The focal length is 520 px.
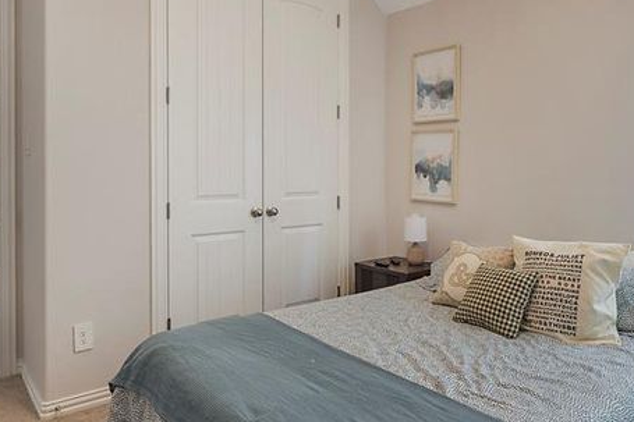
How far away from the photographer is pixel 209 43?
120 inches

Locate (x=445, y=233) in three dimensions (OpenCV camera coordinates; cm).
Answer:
(90, 14, 361)

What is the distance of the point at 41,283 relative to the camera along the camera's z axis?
2.69m

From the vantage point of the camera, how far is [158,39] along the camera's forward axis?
2836mm

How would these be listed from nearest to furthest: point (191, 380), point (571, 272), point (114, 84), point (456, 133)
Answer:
point (191, 380) < point (571, 272) < point (114, 84) < point (456, 133)

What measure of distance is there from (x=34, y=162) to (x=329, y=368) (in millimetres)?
1944

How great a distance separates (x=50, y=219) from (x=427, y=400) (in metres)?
1.98

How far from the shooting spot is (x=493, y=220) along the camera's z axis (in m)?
3.26

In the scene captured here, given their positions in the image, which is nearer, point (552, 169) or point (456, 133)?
point (552, 169)

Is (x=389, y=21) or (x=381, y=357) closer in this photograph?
(x=381, y=357)

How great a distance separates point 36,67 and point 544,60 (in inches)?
108

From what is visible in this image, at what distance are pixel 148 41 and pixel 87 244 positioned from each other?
3.68ft

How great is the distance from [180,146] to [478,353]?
193 cm

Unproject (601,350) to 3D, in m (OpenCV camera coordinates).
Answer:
(1.08, 0.52, 1.97)

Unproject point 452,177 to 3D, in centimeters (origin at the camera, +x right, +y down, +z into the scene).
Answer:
(93, -24, 350)

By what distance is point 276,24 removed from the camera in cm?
331

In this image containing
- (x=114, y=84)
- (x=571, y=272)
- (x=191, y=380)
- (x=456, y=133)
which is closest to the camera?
(x=191, y=380)

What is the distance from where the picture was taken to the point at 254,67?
322 centimetres

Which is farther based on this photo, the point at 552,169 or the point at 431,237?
the point at 431,237

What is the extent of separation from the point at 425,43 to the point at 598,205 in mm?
1641

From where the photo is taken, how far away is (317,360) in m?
1.88

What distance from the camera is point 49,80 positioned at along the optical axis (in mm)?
2525

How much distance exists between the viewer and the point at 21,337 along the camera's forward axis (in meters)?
3.20
